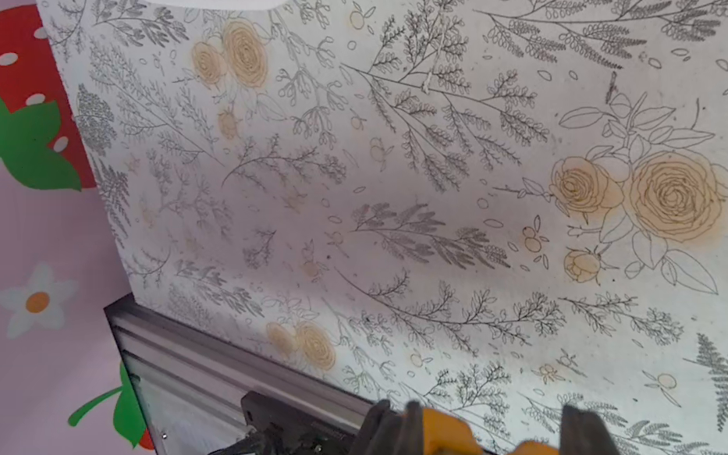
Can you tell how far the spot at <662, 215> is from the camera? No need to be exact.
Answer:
It's 21 cm away.
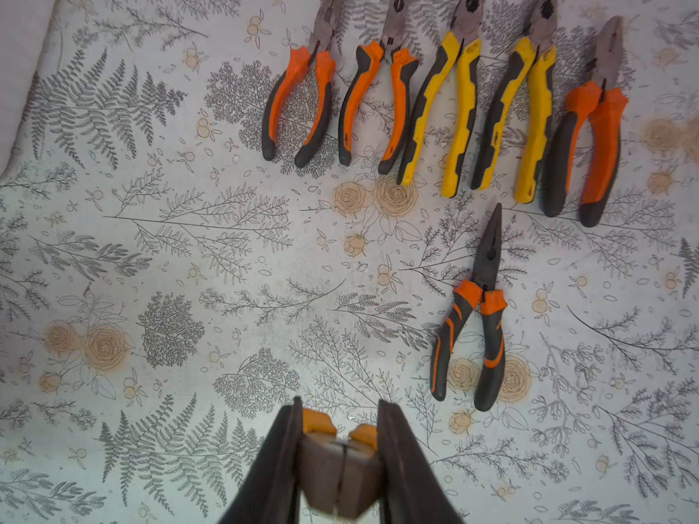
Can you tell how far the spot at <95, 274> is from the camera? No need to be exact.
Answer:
It's 25 cm away.
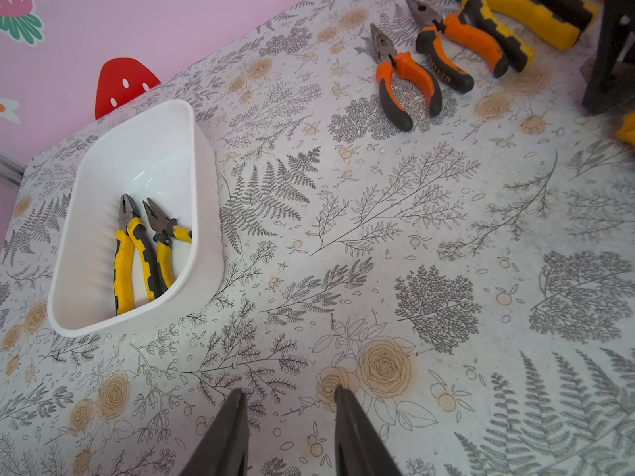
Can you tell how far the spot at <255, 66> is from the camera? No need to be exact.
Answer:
It's 39 cm away.
